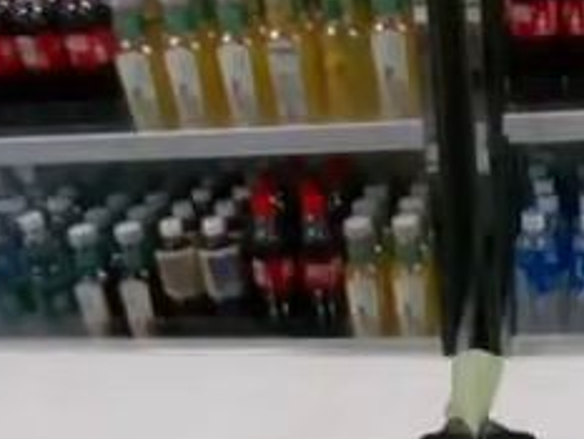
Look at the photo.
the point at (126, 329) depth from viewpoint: 1381 mm
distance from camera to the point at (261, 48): 1163 mm
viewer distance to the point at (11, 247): 1383 mm
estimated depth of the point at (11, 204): 1441 mm
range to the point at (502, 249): 1125 mm
